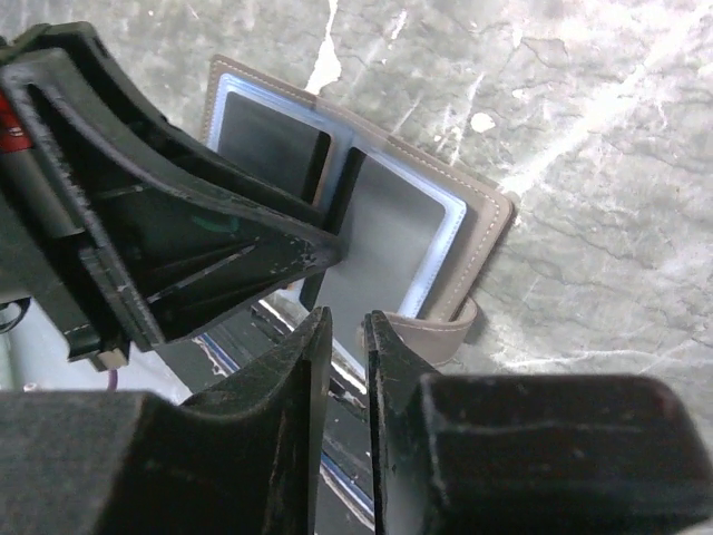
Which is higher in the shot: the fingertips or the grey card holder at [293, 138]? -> The grey card holder at [293, 138] is higher in the shot.
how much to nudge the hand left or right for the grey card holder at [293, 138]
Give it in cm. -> That's 2.9 cm to the left.
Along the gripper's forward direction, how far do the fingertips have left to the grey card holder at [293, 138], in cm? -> 8.4 cm ahead.
